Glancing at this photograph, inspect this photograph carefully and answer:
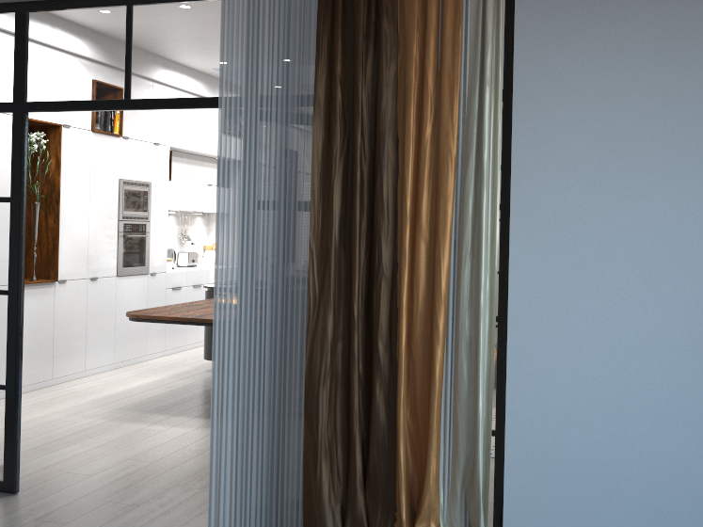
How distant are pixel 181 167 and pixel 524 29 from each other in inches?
285

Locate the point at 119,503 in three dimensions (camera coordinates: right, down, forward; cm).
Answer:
(-123, 128, 454)

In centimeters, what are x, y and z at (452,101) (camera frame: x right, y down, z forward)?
(43, -70, 354)

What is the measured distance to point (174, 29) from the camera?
14.1 feet

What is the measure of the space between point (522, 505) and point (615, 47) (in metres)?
1.98

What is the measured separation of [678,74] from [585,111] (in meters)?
0.39

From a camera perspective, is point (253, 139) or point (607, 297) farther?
point (253, 139)

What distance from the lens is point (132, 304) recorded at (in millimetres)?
8926

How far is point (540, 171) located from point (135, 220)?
20.3ft

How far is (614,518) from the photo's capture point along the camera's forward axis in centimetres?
349

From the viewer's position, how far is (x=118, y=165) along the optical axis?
8560 millimetres

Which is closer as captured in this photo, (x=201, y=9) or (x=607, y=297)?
(x=607, y=297)

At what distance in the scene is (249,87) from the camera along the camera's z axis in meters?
3.89

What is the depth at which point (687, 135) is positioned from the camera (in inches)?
132

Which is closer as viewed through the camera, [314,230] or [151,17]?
[314,230]

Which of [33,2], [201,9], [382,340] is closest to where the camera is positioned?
[382,340]

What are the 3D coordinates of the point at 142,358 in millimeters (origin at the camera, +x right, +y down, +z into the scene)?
(-2268, 1023, 9168)

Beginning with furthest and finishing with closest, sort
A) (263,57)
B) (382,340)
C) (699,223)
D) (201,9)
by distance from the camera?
(201,9), (263,57), (382,340), (699,223)

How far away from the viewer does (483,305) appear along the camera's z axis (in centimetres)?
349

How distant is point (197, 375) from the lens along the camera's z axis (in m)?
8.38

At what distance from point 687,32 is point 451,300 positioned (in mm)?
1470

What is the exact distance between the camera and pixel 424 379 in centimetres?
361

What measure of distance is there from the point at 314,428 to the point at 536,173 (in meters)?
1.45
